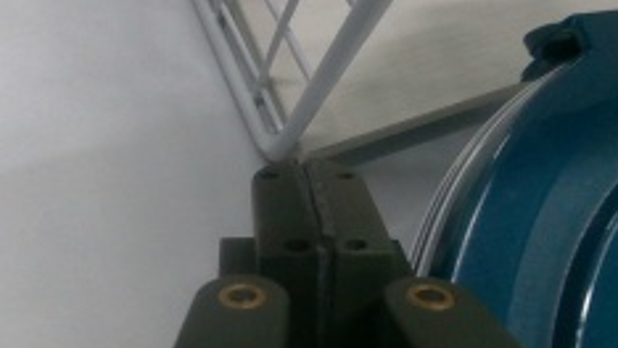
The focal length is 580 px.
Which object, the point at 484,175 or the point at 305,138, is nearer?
the point at 484,175

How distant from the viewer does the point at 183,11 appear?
6.18 inches

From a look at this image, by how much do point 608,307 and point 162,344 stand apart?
0.296 ft

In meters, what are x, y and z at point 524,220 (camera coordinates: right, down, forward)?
(0.034, 0.007, 0.093)

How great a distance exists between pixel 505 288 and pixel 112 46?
11.2 centimetres

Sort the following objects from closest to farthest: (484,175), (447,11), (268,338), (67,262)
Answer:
(268,338)
(484,175)
(67,262)
(447,11)

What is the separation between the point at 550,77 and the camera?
9.8cm

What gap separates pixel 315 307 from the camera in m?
0.083

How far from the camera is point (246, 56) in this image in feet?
0.487

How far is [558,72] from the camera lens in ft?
0.321

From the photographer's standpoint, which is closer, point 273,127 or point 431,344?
point 431,344

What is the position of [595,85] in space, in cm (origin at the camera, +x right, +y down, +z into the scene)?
(4.6, -1.4, 9.7)

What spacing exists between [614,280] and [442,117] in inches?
2.99

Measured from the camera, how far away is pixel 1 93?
13.6cm

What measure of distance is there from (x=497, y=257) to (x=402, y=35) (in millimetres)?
82

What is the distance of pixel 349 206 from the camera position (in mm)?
97

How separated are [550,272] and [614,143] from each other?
2.3 centimetres

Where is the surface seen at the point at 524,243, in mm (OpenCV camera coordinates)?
(34, 11, 92)

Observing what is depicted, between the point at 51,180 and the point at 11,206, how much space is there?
0.011 meters

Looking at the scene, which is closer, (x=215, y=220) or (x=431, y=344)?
(x=431, y=344)

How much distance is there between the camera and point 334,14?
0.154 meters

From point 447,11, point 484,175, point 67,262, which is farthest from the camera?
point 447,11

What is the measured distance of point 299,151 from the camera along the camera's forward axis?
141 millimetres
